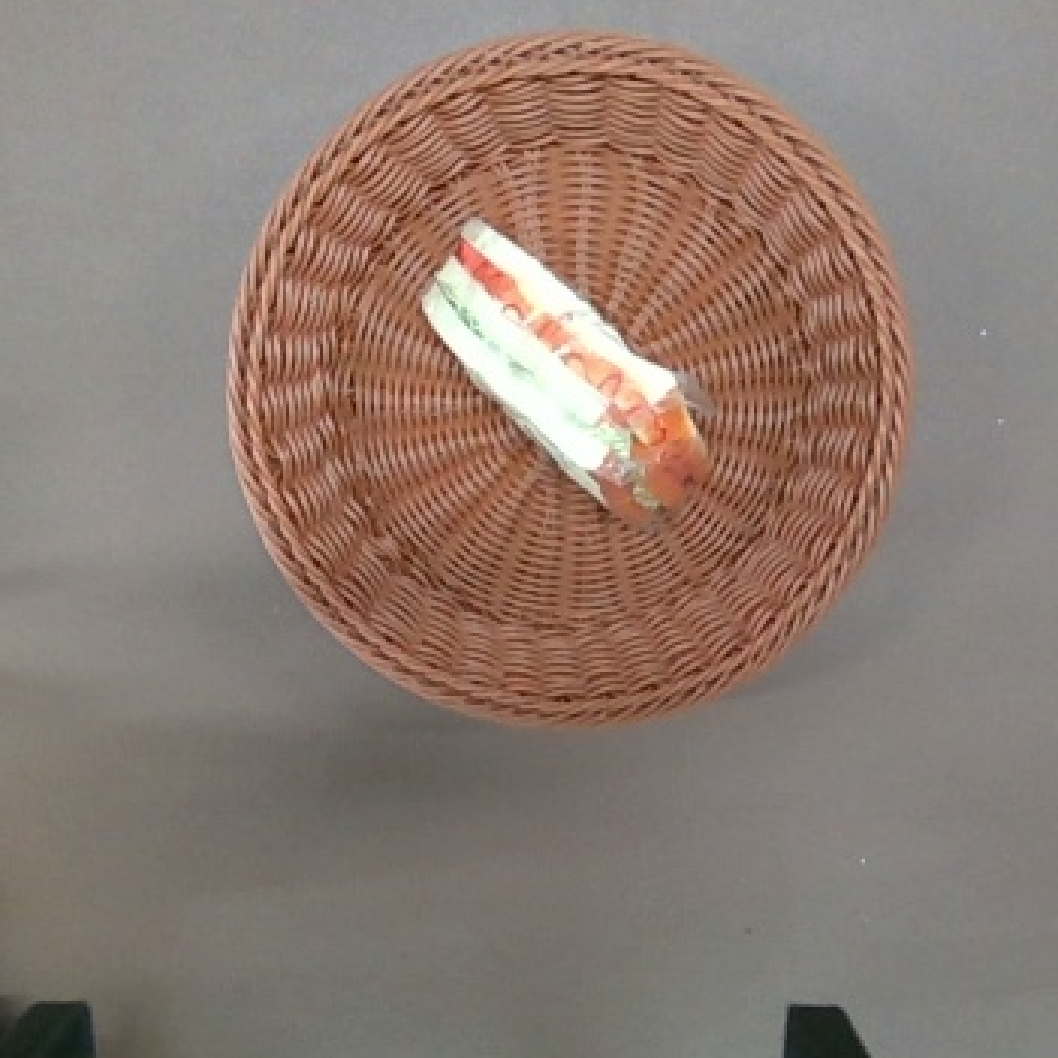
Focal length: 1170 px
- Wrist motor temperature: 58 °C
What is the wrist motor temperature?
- The wrist motor temperature is 58 °C.
- The sandwich near (559, 363) vs the round reddish-brown wicker basket near (348, 513), which is nearer the lens?
- Between the sandwich near (559, 363) and the round reddish-brown wicker basket near (348, 513), the lens is nearest to the sandwich.
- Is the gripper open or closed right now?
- The gripper is open.
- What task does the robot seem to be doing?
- It seems to be either picking up a food item or placing one in a container.
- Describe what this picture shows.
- A wrapped sandwich lies in a round, reddish-brown wicker basket on a plain grey surface, with two dark gripper fingertips at the bottom edge.
- the round reddish-brown wicker basket near (348, 513) how wide
No need to be exact.
- The round reddish-brown wicker basket near (348, 513) has a width of 29 cm.
